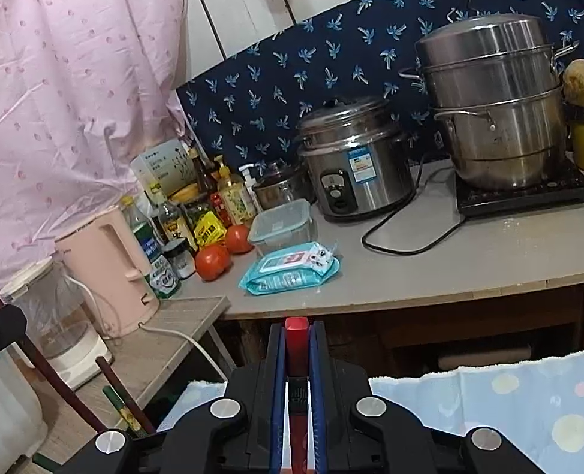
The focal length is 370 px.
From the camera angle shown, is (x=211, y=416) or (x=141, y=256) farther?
(x=141, y=256)

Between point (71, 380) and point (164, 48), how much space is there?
103.8 cm

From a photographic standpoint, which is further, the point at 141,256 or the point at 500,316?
the point at 141,256

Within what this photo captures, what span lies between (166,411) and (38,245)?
1.671 ft

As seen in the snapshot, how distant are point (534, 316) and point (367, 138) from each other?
50.6 centimetres

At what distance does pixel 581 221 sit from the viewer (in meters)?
0.513

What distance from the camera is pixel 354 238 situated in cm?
78.9

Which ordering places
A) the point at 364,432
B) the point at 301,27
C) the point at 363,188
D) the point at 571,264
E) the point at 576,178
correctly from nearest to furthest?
the point at 364,432 → the point at 571,264 → the point at 576,178 → the point at 363,188 → the point at 301,27

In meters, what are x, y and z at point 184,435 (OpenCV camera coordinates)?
(-0.022, 0.040, 0.065)

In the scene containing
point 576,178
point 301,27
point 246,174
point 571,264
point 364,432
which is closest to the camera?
point 364,432

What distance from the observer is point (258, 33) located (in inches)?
43.52

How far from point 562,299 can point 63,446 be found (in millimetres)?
882

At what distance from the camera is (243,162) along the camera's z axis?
50.57 inches

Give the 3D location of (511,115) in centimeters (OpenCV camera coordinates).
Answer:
(38.4, -21.5, 54.5)

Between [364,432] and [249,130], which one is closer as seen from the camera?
[364,432]

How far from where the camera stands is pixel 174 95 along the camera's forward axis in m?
1.198

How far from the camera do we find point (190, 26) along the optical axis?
1.166 m

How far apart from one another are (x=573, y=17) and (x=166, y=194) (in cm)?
128.2

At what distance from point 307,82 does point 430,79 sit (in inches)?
18.91

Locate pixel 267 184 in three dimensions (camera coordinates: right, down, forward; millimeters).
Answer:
(-72, -156, 1092)

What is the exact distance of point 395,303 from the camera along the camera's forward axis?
0.546m

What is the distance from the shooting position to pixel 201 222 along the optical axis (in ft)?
3.387

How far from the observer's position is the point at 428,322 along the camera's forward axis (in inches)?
26.15
